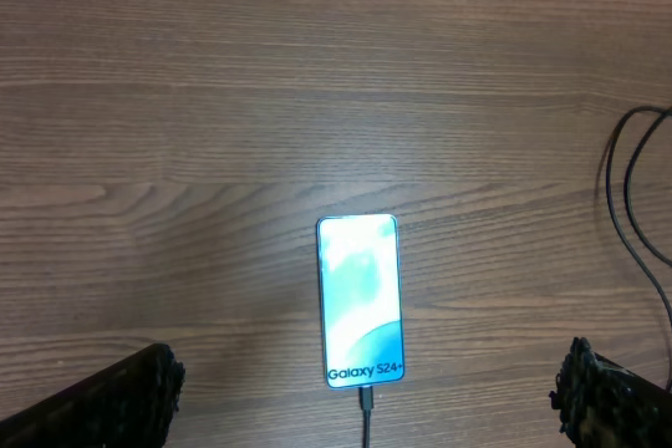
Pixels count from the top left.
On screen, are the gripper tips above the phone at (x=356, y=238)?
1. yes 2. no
2
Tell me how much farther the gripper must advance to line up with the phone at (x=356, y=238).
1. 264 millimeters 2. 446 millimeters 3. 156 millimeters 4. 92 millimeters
1
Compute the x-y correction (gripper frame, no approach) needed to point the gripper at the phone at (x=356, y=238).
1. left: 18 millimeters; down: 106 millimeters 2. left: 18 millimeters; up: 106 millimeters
1
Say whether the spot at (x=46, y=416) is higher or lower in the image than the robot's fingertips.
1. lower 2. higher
1
